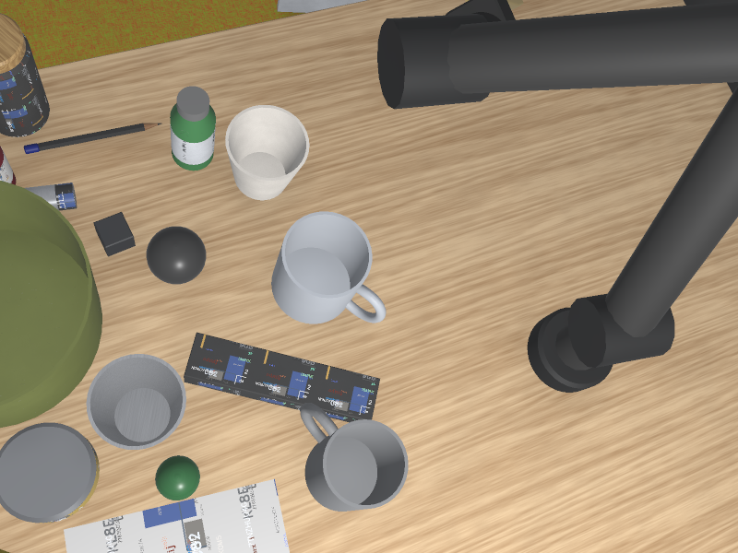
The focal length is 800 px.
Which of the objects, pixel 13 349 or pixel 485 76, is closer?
pixel 485 76

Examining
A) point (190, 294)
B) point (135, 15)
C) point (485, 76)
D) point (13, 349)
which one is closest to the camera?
point (485, 76)

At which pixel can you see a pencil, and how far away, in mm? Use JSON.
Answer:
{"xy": [88, 137], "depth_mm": 814}

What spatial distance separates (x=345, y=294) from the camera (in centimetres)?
72.8

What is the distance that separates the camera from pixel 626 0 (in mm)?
1031

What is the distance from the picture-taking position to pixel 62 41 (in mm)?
1745

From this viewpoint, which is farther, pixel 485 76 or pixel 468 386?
pixel 468 386

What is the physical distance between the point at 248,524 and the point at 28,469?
7.71 inches

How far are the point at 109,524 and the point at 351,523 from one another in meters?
0.222

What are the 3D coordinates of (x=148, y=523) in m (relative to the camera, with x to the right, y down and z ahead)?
(-0.193, 0.216, 0.698)

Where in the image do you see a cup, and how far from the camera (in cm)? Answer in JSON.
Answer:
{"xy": [266, 149], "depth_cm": 85.1}

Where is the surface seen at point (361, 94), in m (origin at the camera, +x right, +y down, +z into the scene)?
(-0.009, -0.207, 0.907)

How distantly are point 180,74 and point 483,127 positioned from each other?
0.347 meters

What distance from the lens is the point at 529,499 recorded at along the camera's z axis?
80.8 cm

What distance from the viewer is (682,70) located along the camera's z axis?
1.693 ft

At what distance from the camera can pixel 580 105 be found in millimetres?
966

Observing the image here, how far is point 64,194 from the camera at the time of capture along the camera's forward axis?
30.48 inches

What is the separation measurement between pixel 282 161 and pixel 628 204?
1.340 feet

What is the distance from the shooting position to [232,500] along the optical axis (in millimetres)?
718

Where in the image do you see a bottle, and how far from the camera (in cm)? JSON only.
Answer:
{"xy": [193, 129], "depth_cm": 75.8}
